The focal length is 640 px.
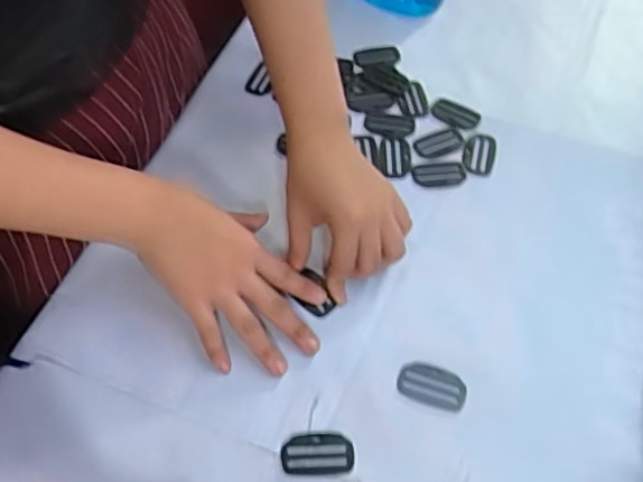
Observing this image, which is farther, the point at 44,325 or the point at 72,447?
the point at 44,325

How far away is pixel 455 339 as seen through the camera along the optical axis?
1.516 feet

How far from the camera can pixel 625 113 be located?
0.606 meters

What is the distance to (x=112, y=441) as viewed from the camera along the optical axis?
1.348 feet

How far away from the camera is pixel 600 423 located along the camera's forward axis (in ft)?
1.408

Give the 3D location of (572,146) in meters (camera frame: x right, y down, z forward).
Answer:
(0.228, -0.086, 0.577)

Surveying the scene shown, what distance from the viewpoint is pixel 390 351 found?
0.456 meters

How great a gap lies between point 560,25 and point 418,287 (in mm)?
373

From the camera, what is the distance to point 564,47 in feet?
2.156

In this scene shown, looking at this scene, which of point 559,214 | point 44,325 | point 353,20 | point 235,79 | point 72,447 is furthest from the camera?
point 353,20

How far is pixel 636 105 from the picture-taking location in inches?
24.15

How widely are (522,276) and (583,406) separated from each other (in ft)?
0.343

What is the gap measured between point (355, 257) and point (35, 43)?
252 millimetres

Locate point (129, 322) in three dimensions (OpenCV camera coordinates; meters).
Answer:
(-0.140, 0.059, 0.464)

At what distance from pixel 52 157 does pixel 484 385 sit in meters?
0.320

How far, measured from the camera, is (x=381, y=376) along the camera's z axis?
0.446 m

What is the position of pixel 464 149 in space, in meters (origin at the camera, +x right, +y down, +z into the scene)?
(0.128, -0.082, 0.570)

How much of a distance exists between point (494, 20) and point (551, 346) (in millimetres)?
384

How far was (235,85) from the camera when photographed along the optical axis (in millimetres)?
607

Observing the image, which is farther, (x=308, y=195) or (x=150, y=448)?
(x=308, y=195)

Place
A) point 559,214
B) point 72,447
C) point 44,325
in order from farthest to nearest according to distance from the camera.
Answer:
point 559,214 > point 44,325 > point 72,447

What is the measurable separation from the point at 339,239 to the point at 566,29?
392mm

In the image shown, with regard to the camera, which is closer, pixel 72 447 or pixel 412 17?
pixel 72 447
